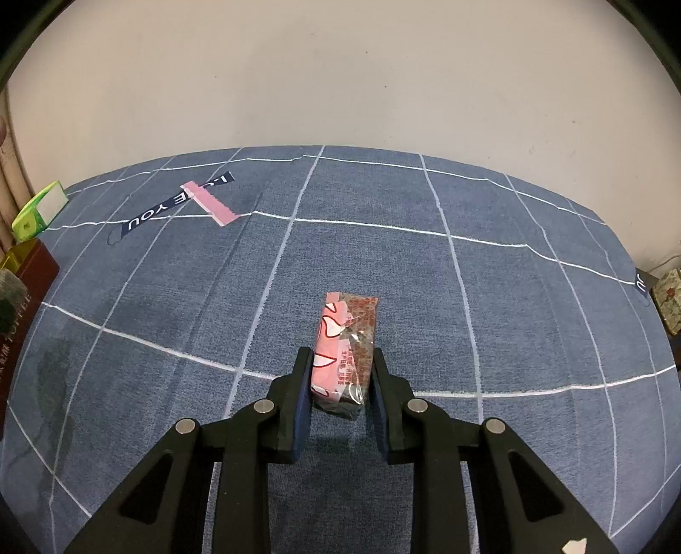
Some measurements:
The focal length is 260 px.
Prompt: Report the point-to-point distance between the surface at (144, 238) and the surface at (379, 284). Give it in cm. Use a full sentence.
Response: The distance of the surface at (144, 238) from the surface at (379, 284) is about 21.6 centimetres.

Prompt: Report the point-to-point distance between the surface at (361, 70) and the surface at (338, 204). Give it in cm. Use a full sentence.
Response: The distance of the surface at (361, 70) from the surface at (338, 204) is about 19.3 centimetres.

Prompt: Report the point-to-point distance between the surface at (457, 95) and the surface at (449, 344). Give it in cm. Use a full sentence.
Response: The distance of the surface at (457, 95) from the surface at (449, 344) is about 30.2 centimetres.

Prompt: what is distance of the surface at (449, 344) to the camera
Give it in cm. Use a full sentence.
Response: The surface at (449, 344) sits 13.7 centimetres from the camera.

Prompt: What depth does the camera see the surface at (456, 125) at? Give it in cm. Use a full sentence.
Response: The camera sees the surface at (456, 125) at a depth of 26.7 centimetres.

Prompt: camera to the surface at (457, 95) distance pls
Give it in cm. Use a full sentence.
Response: From the lens, the surface at (457, 95) is about 23.6 centimetres away.

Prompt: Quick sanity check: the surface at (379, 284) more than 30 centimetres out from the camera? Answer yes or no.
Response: No.

